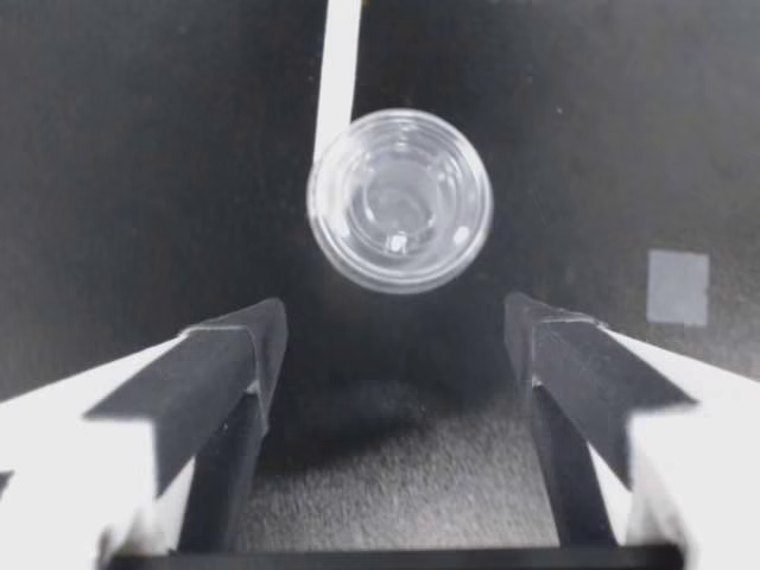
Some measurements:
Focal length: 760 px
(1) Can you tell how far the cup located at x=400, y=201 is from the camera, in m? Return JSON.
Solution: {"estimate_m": 0.213}
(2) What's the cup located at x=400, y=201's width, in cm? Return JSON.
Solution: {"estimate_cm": 5.3}
